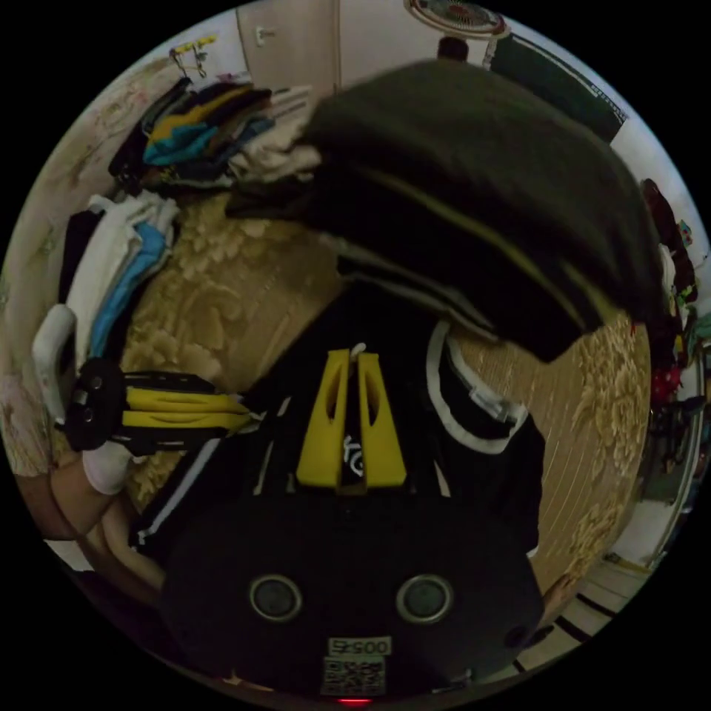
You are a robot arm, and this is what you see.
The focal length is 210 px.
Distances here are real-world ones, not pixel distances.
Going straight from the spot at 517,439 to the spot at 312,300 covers 43.1 cm.
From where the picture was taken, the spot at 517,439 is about 27.3 cm away.
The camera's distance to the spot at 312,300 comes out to 35.3 cm.
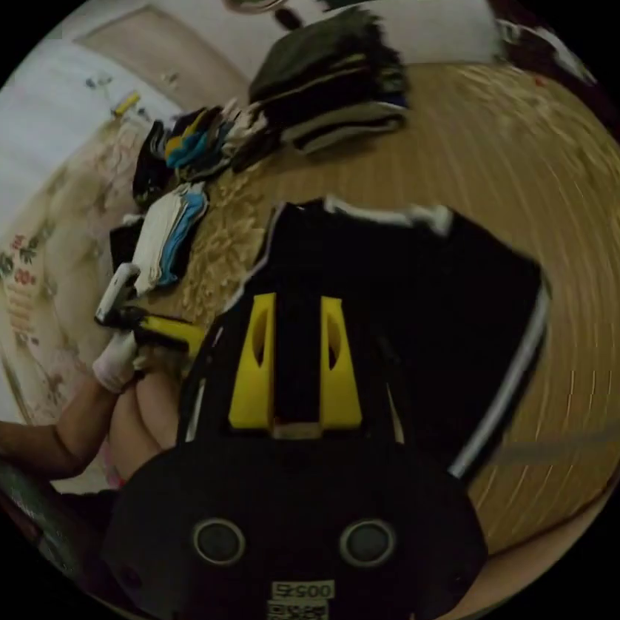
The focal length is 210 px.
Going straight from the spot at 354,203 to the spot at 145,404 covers 69.3 cm.
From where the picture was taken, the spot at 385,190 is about 38.6 cm away.
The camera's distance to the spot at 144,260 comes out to 67.7 cm.
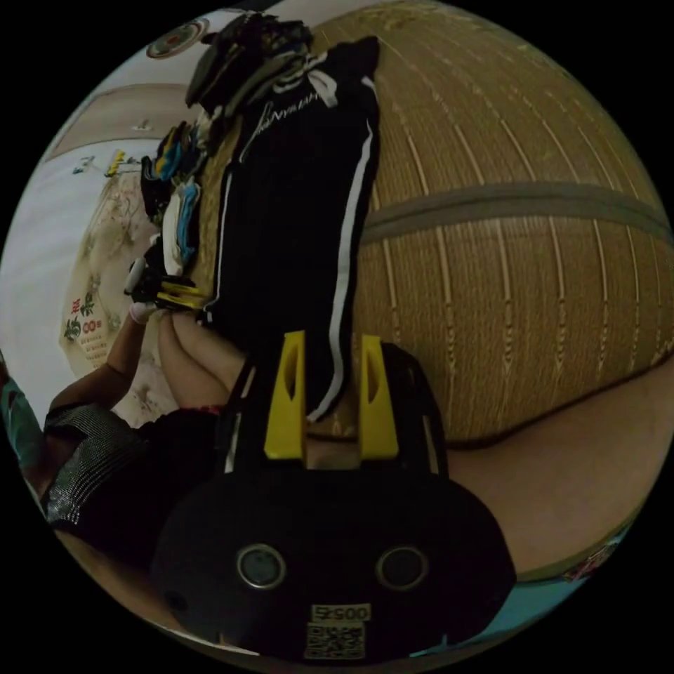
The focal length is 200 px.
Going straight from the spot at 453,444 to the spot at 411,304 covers 19.2 cm.
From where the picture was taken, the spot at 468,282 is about 17.2 cm away.
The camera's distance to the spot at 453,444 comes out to 21.5 cm.
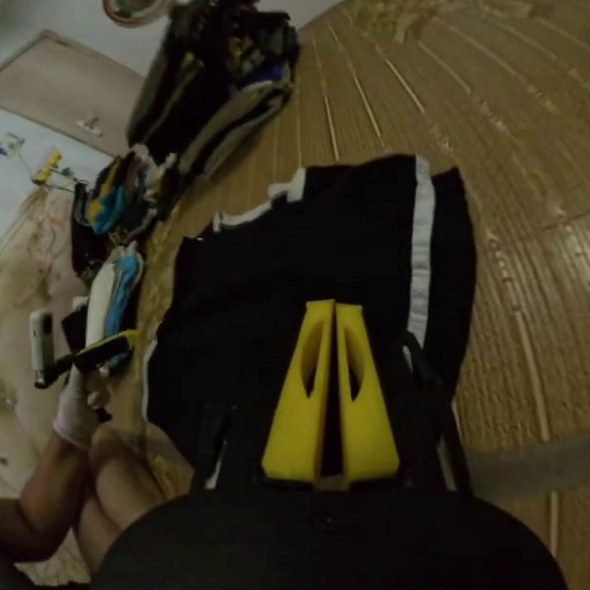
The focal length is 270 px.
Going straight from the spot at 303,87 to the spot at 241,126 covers 18.3 cm.
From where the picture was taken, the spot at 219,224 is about 53.0 cm away.
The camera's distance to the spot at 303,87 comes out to 57.3 cm.
